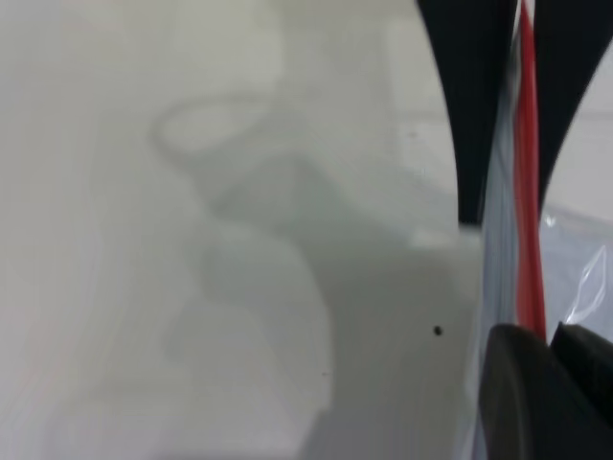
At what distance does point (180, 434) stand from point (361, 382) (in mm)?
82

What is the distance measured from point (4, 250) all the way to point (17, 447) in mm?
89

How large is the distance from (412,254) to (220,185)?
103 millimetres

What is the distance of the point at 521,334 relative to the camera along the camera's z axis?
0.117 meters

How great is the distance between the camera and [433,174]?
31.5 cm

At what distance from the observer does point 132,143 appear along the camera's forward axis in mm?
305

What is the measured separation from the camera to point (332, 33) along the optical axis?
342 mm

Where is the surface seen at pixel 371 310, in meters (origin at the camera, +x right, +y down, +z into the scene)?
(0.028, 0.036, 0.281)

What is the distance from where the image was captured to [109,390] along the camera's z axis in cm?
25.7

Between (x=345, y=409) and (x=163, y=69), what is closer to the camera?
(x=345, y=409)

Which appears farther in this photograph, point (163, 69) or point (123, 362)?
point (163, 69)

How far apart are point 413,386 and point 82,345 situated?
0.150 metres

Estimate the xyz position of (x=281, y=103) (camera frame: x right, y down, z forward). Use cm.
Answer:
(-1.8, -7.4, 32.3)

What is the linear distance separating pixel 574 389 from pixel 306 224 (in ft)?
0.668

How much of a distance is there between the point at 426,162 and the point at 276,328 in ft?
0.400

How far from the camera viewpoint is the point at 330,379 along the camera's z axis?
26.7 centimetres

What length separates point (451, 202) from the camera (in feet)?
1.020

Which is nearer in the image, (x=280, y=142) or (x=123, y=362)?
(x=123, y=362)

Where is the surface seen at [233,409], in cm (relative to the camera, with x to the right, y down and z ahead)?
(-3.5, 7.6, 26.0)

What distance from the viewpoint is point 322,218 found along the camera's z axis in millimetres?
297

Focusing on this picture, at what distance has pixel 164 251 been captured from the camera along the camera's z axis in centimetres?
28.3
